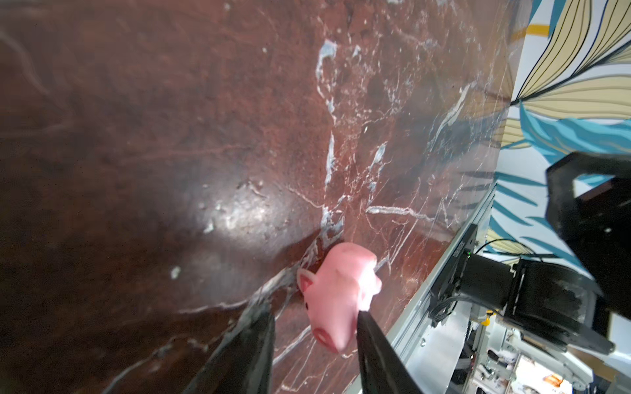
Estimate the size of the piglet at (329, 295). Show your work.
Actual size ~ 4.0 cm
Opposite edges: (311, 327), (359, 245)
Size in the image = sqrt((359 - 311)**2 + (327 - 245)**2) = 95 px
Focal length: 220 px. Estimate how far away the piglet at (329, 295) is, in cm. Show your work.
Depth = focal length * actual size / size in the image = 220 * 4.0 / 95 = 9.3 cm
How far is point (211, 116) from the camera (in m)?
0.06
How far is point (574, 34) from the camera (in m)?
0.40
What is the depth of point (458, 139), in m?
0.24
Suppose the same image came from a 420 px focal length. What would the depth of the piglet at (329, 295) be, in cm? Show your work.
Depth = focal length * actual size / size in the image = 420 * 4.0 / 95 = 17.7 cm
